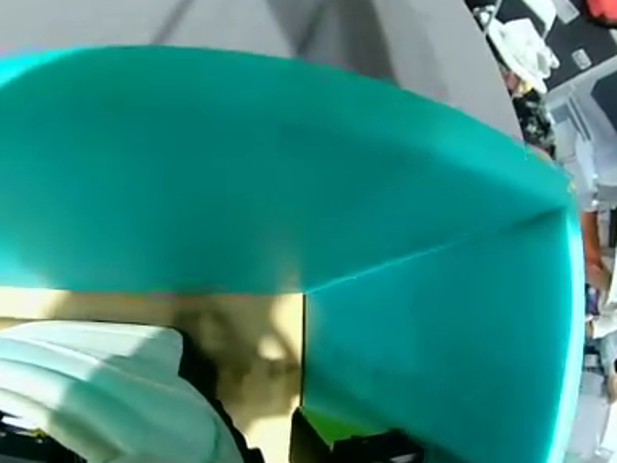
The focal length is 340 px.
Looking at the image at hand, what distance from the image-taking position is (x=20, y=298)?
11.4 centimetres

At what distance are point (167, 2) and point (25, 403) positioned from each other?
242mm

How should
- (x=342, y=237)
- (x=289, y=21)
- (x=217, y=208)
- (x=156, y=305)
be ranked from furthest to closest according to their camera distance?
(x=289, y=21)
(x=156, y=305)
(x=342, y=237)
(x=217, y=208)

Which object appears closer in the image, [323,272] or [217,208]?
[217,208]

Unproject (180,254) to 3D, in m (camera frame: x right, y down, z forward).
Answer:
(-0.034, 0.006, 0.087)

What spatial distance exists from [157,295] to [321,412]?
91 mm

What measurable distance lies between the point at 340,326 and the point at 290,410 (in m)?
0.059

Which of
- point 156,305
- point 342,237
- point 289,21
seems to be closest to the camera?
point 342,237

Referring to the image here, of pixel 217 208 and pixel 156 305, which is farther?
pixel 156 305

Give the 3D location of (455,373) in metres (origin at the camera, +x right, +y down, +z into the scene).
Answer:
(0.039, 0.033, 0.076)

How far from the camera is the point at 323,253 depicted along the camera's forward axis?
0.094 m

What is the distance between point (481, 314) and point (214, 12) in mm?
229

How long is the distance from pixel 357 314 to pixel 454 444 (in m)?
0.062

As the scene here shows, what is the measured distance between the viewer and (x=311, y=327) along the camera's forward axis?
15.8 centimetres

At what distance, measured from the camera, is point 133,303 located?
5.35 inches

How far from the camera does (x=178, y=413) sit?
2.65 inches

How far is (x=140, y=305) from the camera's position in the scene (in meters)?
0.137

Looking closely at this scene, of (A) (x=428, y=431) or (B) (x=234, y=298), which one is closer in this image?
(A) (x=428, y=431)

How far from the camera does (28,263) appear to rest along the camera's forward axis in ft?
0.266

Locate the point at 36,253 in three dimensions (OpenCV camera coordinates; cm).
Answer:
(-7.4, 0.3, 7.3)

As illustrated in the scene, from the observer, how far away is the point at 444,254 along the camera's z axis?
0.086m

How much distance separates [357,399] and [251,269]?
0.203 ft

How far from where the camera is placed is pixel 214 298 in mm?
151
